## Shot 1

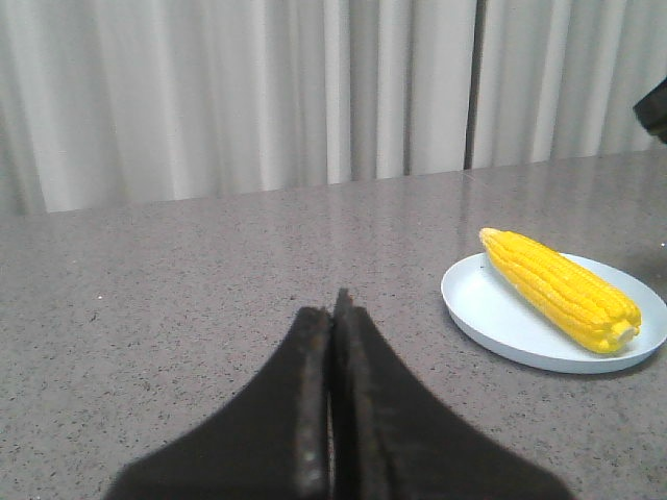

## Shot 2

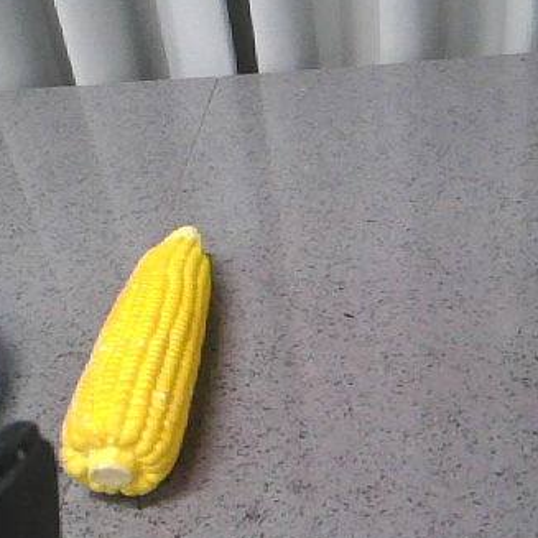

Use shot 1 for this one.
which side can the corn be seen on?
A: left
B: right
B: right
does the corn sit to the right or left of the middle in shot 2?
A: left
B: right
A: left
